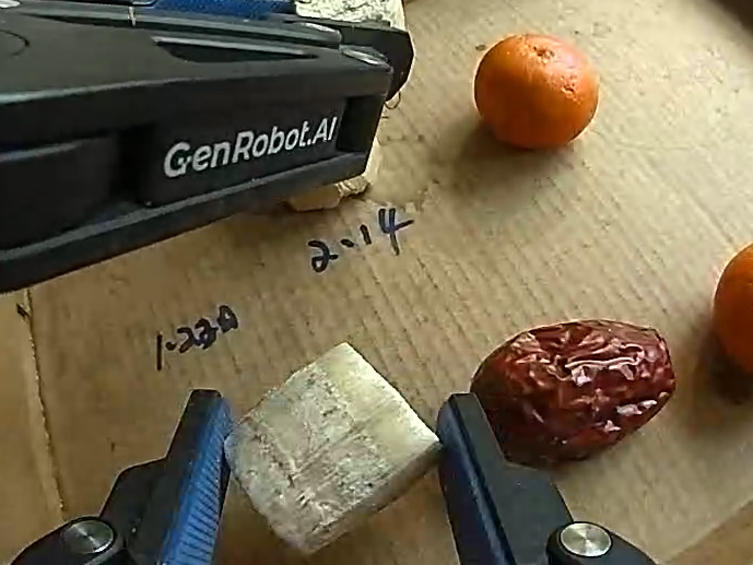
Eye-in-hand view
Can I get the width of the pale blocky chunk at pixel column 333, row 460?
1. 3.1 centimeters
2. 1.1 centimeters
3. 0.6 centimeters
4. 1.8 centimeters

1. 3.1 centimeters

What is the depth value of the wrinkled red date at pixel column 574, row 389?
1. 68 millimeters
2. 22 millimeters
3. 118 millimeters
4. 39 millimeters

3. 118 millimeters

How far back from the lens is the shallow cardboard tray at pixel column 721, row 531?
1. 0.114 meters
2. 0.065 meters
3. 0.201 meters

1. 0.114 meters

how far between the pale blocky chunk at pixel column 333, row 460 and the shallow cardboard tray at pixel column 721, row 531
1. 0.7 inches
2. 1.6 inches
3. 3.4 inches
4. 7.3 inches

3. 3.4 inches

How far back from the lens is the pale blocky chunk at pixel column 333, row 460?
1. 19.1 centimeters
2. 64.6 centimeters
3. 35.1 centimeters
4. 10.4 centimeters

4. 10.4 centimeters

